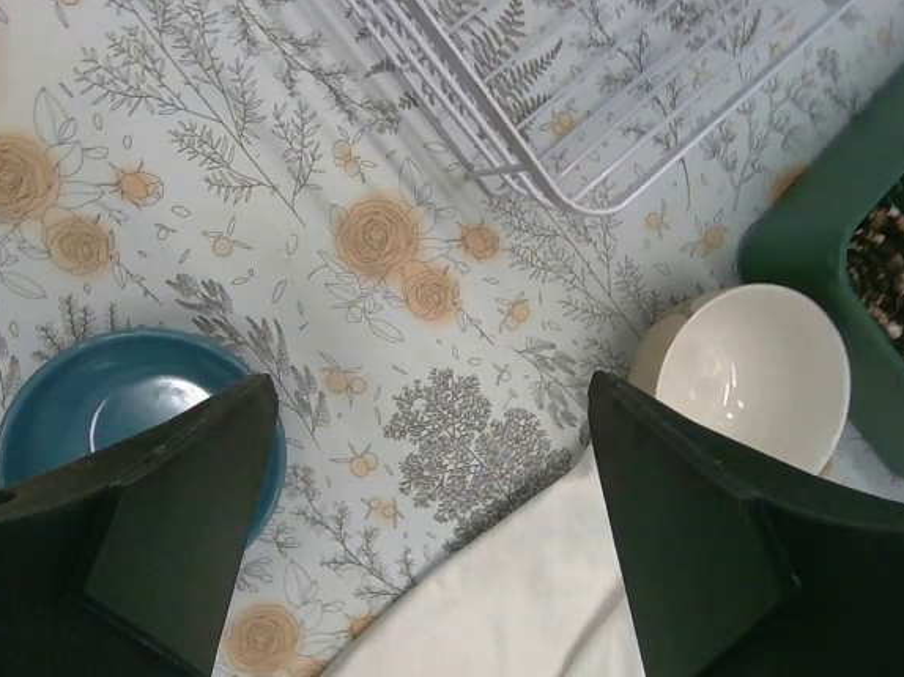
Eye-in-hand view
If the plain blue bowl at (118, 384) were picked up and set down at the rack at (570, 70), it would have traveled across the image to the right.
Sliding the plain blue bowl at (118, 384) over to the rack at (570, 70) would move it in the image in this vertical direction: up.
